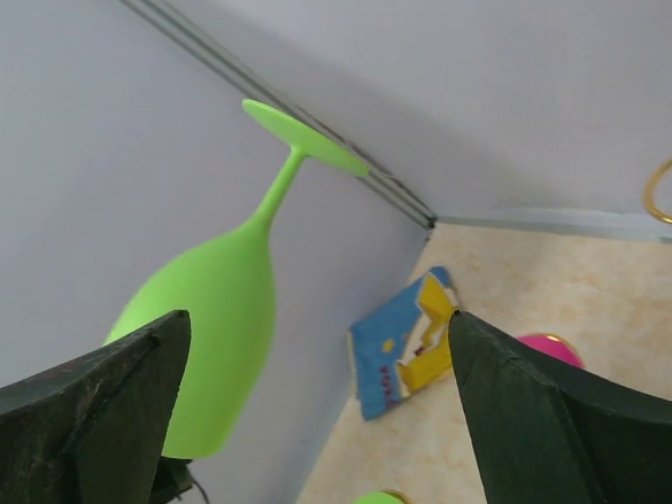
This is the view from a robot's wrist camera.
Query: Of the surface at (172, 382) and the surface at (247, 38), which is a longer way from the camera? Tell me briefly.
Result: The surface at (247, 38) is further away.
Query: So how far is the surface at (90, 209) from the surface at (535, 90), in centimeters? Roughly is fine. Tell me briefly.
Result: About 61 centimeters, straight-line.
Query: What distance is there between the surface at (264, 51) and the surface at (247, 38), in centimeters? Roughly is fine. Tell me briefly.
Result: It comes to 3 centimeters.
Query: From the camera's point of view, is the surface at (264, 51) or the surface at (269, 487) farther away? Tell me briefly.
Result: That would be the surface at (269, 487).
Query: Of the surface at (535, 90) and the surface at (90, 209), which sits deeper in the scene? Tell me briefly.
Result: The more distant is the surface at (90, 209).
